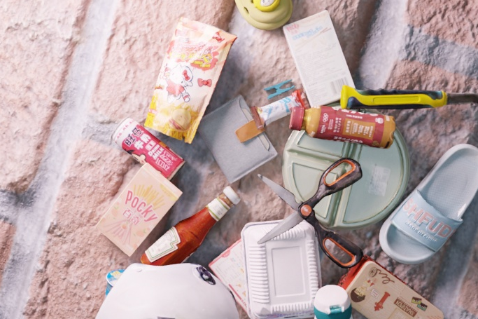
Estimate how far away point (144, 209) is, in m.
1.12
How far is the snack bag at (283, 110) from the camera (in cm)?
113.9
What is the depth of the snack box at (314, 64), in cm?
114.3
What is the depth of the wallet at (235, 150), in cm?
114.5
